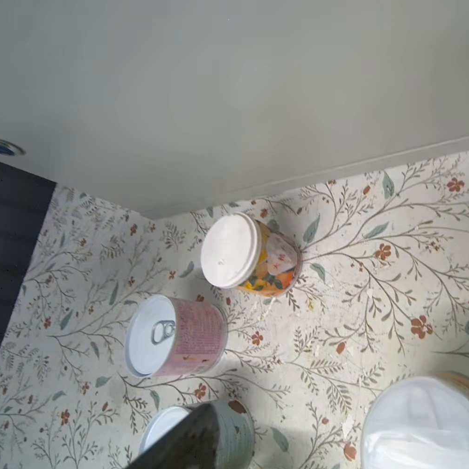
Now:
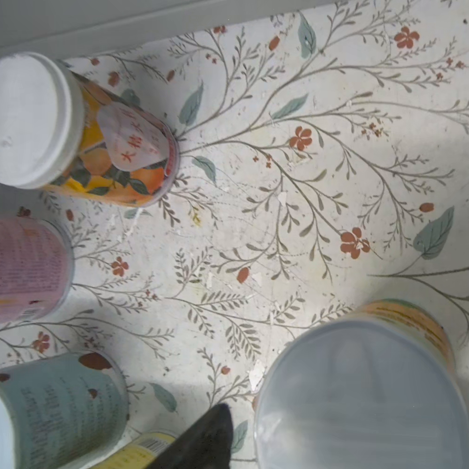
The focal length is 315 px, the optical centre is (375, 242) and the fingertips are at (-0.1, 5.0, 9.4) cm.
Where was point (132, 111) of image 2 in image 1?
[280, 237]
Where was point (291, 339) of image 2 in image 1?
[374, 399]
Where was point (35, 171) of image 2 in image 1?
[234, 279]
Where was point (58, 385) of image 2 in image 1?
[220, 420]
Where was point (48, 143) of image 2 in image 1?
[243, 263]
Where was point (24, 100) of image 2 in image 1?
[233, 238]
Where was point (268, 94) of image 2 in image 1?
[362, 222]
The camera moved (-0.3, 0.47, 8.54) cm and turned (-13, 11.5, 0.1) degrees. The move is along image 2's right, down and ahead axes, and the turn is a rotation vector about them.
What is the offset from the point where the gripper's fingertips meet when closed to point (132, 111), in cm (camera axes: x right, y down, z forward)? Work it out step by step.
Same point in image 1: (280, 237)
Lens distortion: small
Without the rotation = (280, 237) rotated by (13, -11.5, -0.1) degrees = (201, 160)
Disparity in x = 201 − 132 = 69 px
Pixels from centre = 201 − 375 = -174 px
Depth = (focal length × move right − pixels from centre × move ahead) / disparity = (315 × (-0.3) − (-174) × 8.54) / 69 = (-94.5 − (-1485.96)) / 69 = 1391.46 / 69 = 20.2 cm
Right of the camera ≈ -15.5 cm
Down from the camera ≈ -8.0 cm
Offset = (right, down, depth) − fingertips = (-15.5, -8.0, 20.2) − (-0.1, 5.0, 9.4) = (-15.4, -13.0, 10.8) cm
If I closed now, would that point be between the fingertips? no
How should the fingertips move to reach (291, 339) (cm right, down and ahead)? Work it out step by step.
Same point in image 1: (374, 399)
Lens distortion: small
Without the rotation = (374, 399) rotated by (13, -11.5, -0.1) degrees = (312, 320)
Disparity in x = 312 − 291 = 21 px
Pixels from centre = 312 − 375 = -63 px
Depth = (focal length × move right − pixels from centre × move ahead) / disparity = (315 × (-0.3) − (-63) × 8.54) / 21 = (-94.5 − (-538.02)) / 21 = 443.52 / 21 = 21.1 cm
Right of the camera ≈ -5.6 cm
Down from the camera ≈ 6.1 cm
Offset = (right, down, depth) − fingertips = (-5.6, 6.1, 21.1) − (-0.1, 5.0, 9.4) = (-5.5, 1.1, 11.7) cm
If I closed now, would that point be between the fingertips? no
